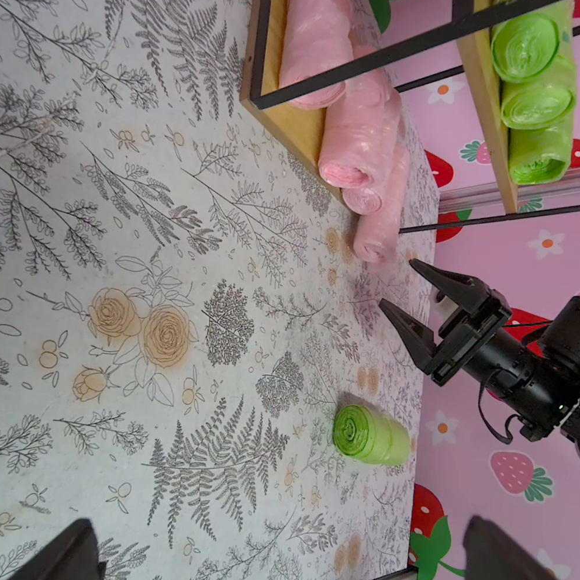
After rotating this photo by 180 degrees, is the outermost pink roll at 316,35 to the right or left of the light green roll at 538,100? right
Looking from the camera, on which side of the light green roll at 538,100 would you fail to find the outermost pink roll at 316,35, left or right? right
